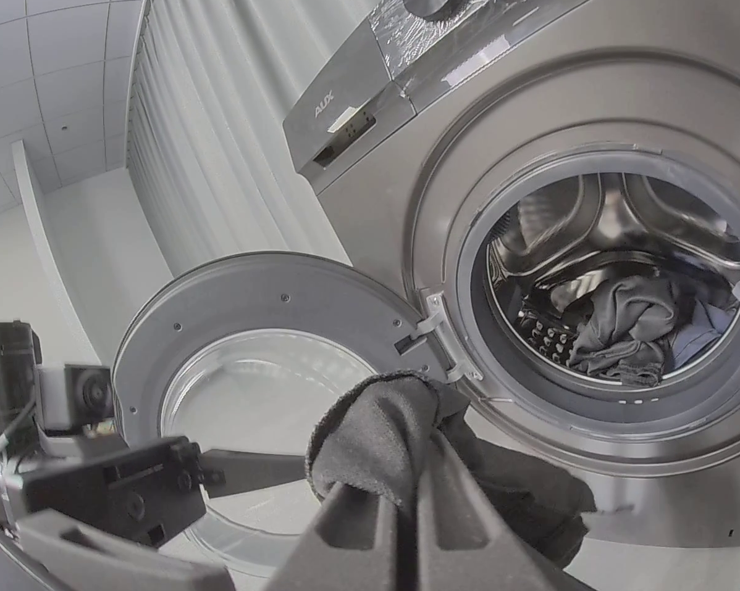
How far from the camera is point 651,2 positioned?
4.17 inches

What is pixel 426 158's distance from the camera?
29.6cm

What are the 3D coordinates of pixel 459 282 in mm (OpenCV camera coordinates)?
(100, -14, 350)

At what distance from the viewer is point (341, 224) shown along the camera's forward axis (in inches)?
17.31

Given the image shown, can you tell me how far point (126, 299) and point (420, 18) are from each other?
411.7 cm

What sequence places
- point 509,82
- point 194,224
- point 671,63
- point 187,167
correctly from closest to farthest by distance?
point 671,63 → point 509,82 → point 187,167 → point 194,224

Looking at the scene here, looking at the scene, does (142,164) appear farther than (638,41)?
Yes

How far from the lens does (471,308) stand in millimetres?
360

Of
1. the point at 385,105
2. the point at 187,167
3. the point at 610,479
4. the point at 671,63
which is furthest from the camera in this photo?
the point at 187,167

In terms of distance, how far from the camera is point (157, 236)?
352.0cm

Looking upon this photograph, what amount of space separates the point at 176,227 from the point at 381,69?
304.1 cm

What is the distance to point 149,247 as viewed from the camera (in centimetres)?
346.0

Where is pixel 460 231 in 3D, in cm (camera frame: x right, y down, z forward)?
(9.5, -6.6, 32.3)

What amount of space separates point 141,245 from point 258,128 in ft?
10.268

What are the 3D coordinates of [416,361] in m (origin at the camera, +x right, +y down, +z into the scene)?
(0.055, 0.080, 0.381)

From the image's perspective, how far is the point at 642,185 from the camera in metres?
0.367

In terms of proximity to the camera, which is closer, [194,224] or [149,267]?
[194,224]

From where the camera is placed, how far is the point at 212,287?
34.1 cm

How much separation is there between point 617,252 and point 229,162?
1.718m

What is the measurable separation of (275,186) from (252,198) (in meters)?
0.247

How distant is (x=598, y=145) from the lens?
18.9 cm

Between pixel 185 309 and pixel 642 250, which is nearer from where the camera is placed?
pixel 185 309

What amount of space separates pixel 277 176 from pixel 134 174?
3367 mm
